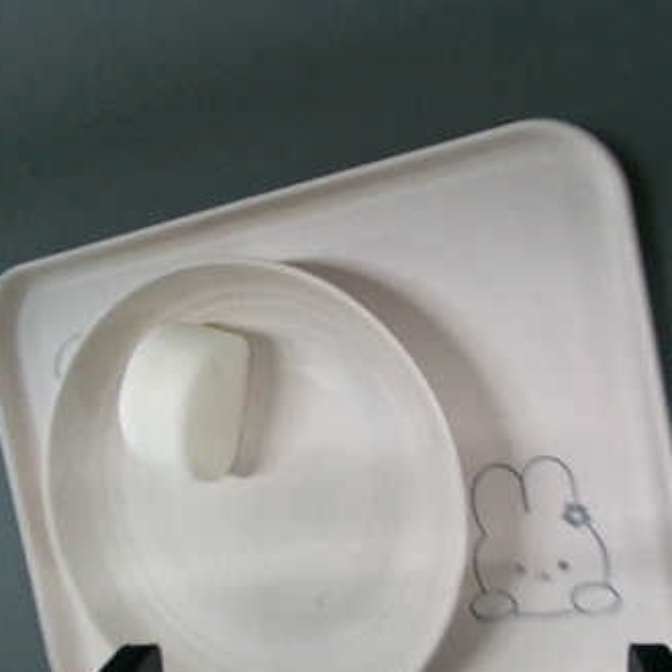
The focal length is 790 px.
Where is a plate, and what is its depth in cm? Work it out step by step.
Position in the image: (293, 583)
Edge pixels: (92, 329), (425, 662)
Size in pixels = sqrt((425 - 92)^2 + (662 - 329)^2) = 471 px
Real size: about 19.7 cm
Depth = focal length * real size / size in pixels = 790 * 19.7 / 471 = 33.0 cm
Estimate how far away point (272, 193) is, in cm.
31.3
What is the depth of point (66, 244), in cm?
35.8
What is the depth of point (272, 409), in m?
0.331
